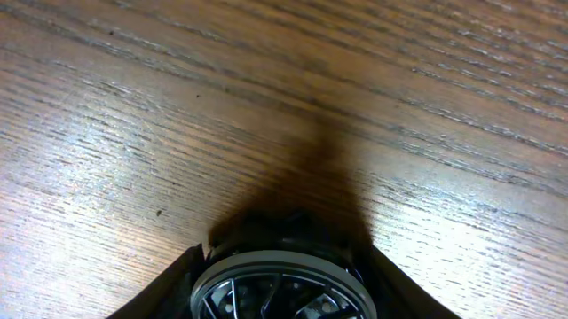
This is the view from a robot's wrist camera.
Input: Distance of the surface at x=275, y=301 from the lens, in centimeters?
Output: 7.7 cm from the camera.
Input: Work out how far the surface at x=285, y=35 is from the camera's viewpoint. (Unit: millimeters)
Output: It's about 70 mm away.
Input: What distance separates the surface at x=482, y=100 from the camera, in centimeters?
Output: It's about 7.2 cm away.
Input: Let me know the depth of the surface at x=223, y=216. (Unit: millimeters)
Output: 96 mm, roughly.
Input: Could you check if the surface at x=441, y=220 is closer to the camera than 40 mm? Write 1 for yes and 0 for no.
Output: 0
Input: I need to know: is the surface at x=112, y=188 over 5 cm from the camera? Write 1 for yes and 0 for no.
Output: 1
